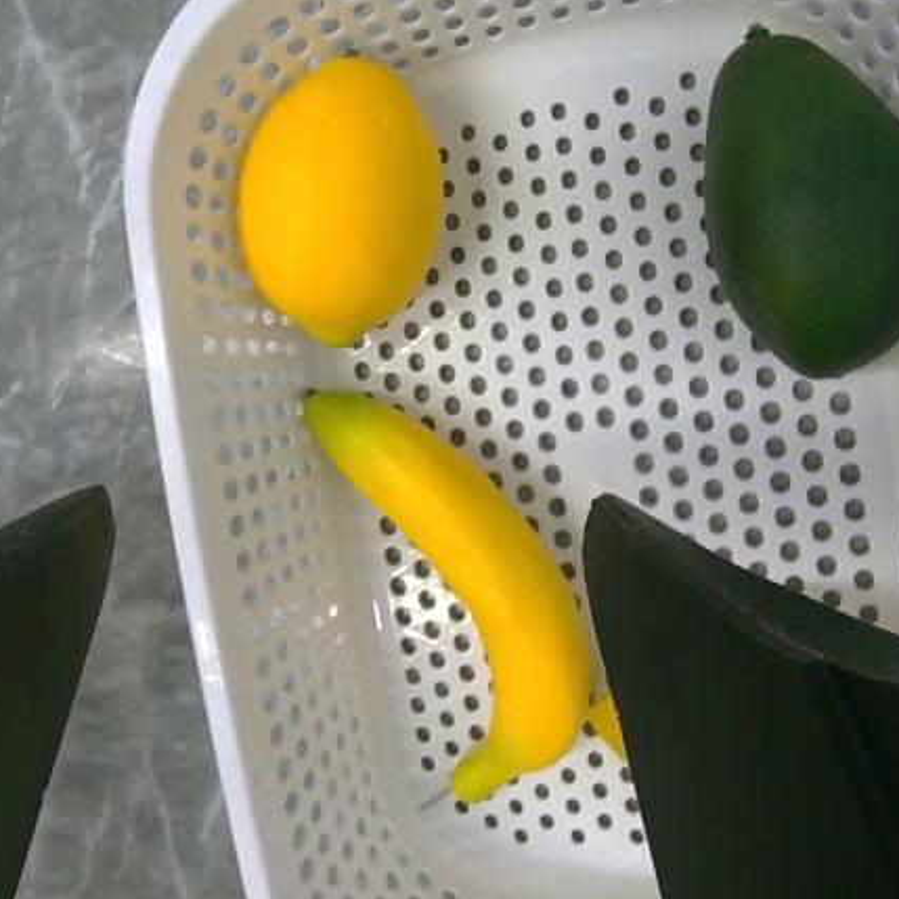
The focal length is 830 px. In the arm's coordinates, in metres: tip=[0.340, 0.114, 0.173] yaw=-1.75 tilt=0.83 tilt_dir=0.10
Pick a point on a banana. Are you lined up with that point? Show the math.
Banana: pixel (418, 476)
Spot straight below the gripper: (486, 423)
Gap right in the picture: about -0.017 m
Gap up in the picture: about -0.014 m
Picture right, in the arm's axes = (cos(yaw), sin(yaw)) = (cos(-1.75), sin(-1.75)) = (-0.178, -0.984)
Picture up, in the arm's axes = (-sin(yaw), cos(yaw)) = (0.984, -0.178)
Move = gap right * picture right + gap up * picture up = -0.017 * (-0.178, -0.984) + (-0.014) * (0.984, -0.178) = (-0.011, 0.019) m
Target = tip + move = (0.340, 0.114) + (-0.011, 0.019) = (0.329, 0.133) m
Distance to move = sqrt((-0.011)^2 + 0.019^2) = 0.022 m
Lined up (within 0.02 m)? 0.022 >= 0.02, so no
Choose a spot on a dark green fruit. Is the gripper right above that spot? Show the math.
Dark green fruit: pixel (826, 231)
Spot straight below the gripper: (486, 423)
Gap right in the picture: about 0.100 m
Gap up in the picture: about 0.060 m
Picture right, in the arm's axes = (cos(yaw), sin(yaw)) = (cos(-1.75), sin(-1.75)) = (-0.178, -0.984)
Picture up, in the arm's axes = (-sin(yaw), cos(yaw)) = (0.984, -0.178)
Move = gap right * picture right + gap up * picture up = 0.100 * (-0.178, -0.984) + 0.060 * (0.984, -0.178) = (0.041, -0.109) m
Target = tip + move = (0.340, 0.114) + (0.041, -0.109) = (0.381, 0.005) m
Distance to move = sqrt(0.041^2 + (-0.109)^2) = 0.116 m
Lined up (within 0.02 m)? 0.116 >= 0.02, so no
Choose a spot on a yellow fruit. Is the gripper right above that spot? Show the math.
Yellow fruit: pixel (342, 168)
Spot straight below the gripper: (486, 423)
Gap right in the picture: about -0.033 m
Gap up in the picture: about 0.082 m
Picture right, in the arm's axes = (cos(yaw), sin(yaw)) = (cos(-1.75), sin(-1.75)) = (-0.178, -0.984)
Picture up, in the arm's axes = (-sin(yaw), cos(yaw)) = (0.984, -0.178)
Move = gap right * picture right + gap up * picture up = -0.033 * (-0.178, -0.984) + 0.082 * (0.984, -0.178) = (0.087, 0.018) m
Target = tip + move = (0.340, 0.114) + (0.087, 0.018) = (0.427, 0.132) m
Distance to move = sqrt(0.087^2 + 0.018^2) = 0.089 m
Lined up (within 0.02 m)? 0.089 >= 0.02, so no
